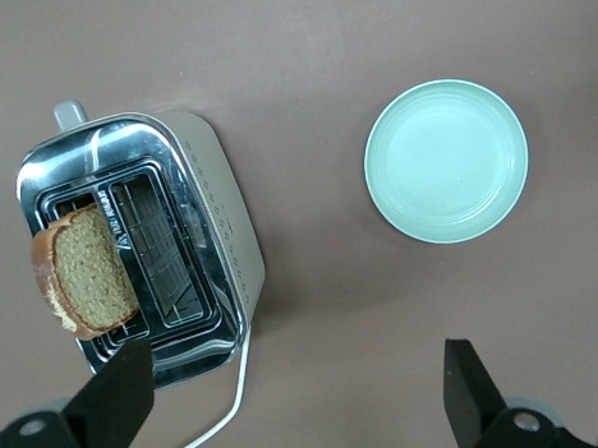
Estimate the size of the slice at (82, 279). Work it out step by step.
True span ≈ 10.2 cm
Opposite edges: (58, 220), (104, 332)
Span in pixels = sqrt((104 - 58)^2 + (332 - 220)^2) = 121 px
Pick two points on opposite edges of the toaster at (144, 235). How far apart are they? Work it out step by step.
True span ≈ 24.6 cm
Opposite edges: (98, 119), (200, 373)
Span in pixels = sqrt((200 - 98)^2 + (373 - 119)^2) = 274 px
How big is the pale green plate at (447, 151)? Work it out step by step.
True span ≈ 20.0 cm
Opposite edges: (445, 79), (445, 243)
Span in pixels = 243 - 79 = 164 px
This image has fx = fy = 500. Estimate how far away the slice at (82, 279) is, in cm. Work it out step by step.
Depth = focal length * true span / span in pixels = 500 * 10.2 / 121 = 42.1 cm
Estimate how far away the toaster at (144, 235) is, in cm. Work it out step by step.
Depth = focal length * true span / span in pixels = 500 * 24.6 / 274 = 44.9 cm
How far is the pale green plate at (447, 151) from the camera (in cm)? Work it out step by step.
Depth = focal length * true span / span in pixels = 500 * 20.0 / 164 = 61.0 cm
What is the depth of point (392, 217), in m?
0.606
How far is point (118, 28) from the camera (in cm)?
58.8
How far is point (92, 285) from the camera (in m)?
0.418
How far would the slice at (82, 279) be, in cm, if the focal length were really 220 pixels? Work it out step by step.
Depth = focal length * true span / span in pixels = 220 * 10.2 / 121 = 18.5 cm
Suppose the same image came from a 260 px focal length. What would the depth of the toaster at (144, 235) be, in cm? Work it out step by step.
Depth = focal length * true span / span in pixels = 260 * 24.6 / 274 = 23.3 cm
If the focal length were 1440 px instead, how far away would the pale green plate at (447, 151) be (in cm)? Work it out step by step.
Depth = focal length * true span / span in pixels = 1440 * 20.0 / 164 = 175.6 cm
